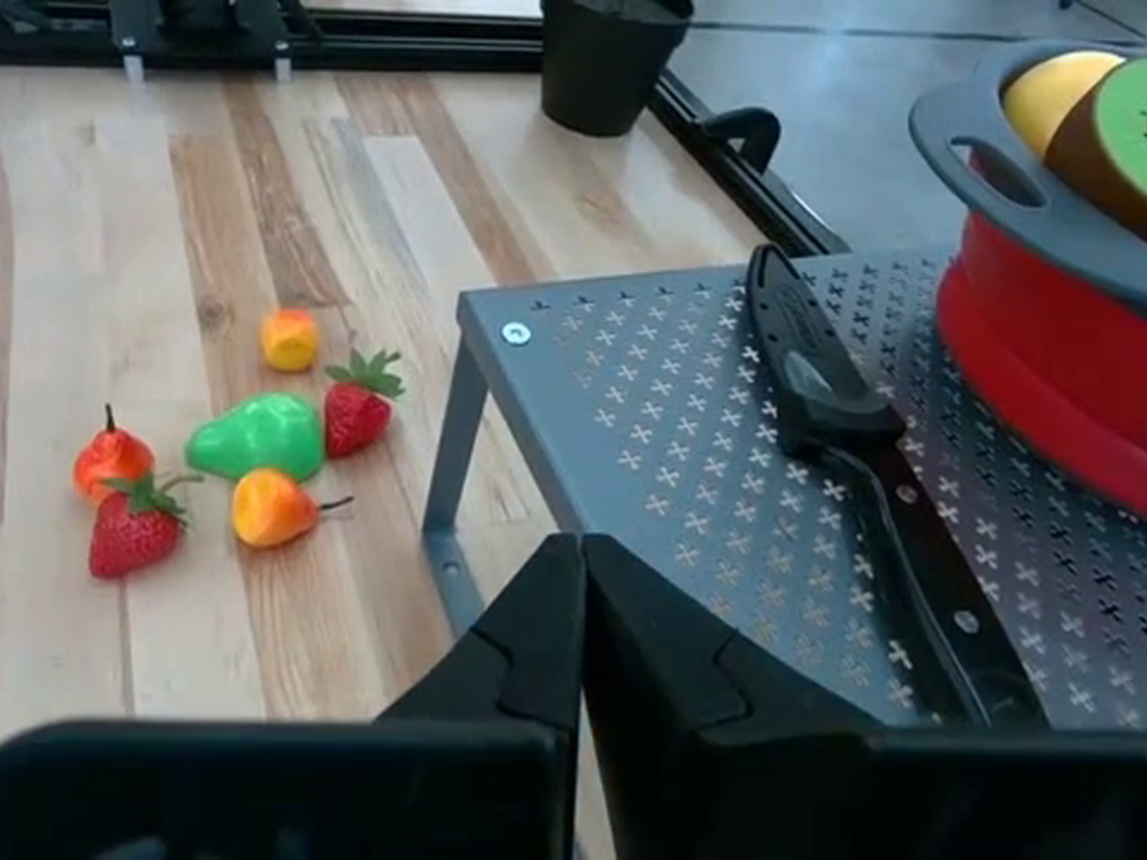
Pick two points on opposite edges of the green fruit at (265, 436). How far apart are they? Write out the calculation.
Real size ≈ 5.8 cm
Edges: (192, 434), (321, 439)
Size in pixels = √((321 − 192)² + (439 − 434)²) = 129 px
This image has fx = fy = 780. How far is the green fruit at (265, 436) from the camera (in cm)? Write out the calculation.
Distance = focal length × real size / size in pixels = 780 × 5.8 / 129 = 35.1 cm
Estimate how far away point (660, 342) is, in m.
0.25
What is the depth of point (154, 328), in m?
0.40
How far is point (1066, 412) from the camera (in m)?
0.22
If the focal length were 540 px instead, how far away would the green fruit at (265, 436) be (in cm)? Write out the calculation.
Distance = focal length × real size / size in pixels = 540 × 5.8 / 129 = 24.3 cm
